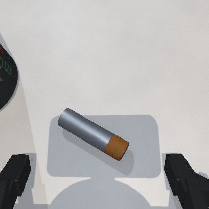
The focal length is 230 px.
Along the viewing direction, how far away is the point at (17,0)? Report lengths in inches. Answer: Approx. 8.4 in
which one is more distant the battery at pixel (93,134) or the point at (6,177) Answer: The battery at pixel (93,134)
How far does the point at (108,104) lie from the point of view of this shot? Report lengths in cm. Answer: Approx. 17.2 cm
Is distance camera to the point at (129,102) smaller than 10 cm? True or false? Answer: False
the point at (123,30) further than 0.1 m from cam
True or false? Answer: True
